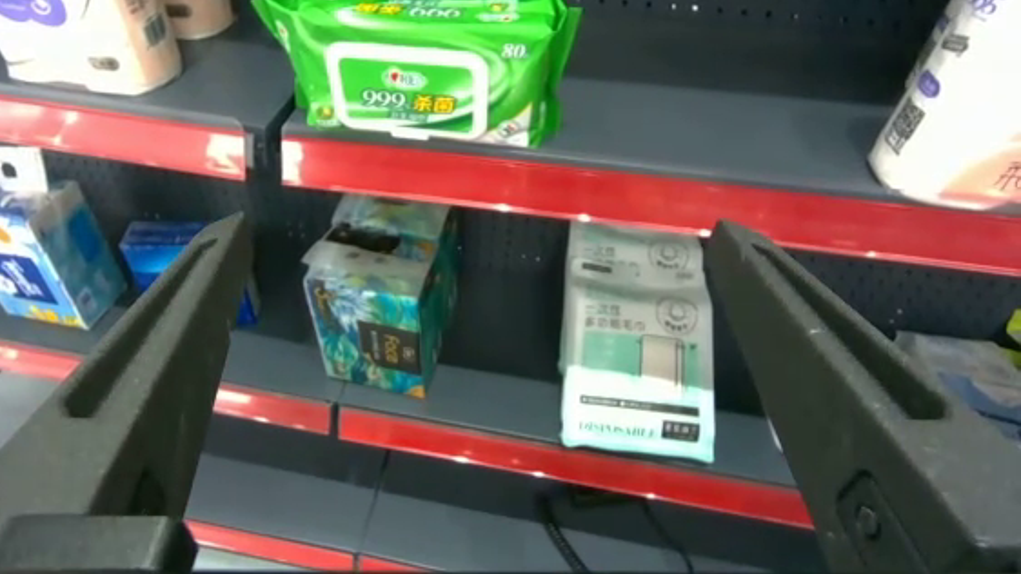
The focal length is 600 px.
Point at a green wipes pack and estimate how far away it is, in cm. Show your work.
Location: (415, 66)
Edge pixels: (290, 60), (564, 68)
Size in pixels = sqrt((564 - 290)^2 + (68 - 60)^2) = 274 px
Actual size ≈ 19.4 cm
Distance from the camera = focal length * actual size / size in pixels = 600 * 19.4 / 274 = 42.5 cm
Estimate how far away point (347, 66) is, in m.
0.411
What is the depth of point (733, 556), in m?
0.948
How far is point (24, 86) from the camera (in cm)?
49.9
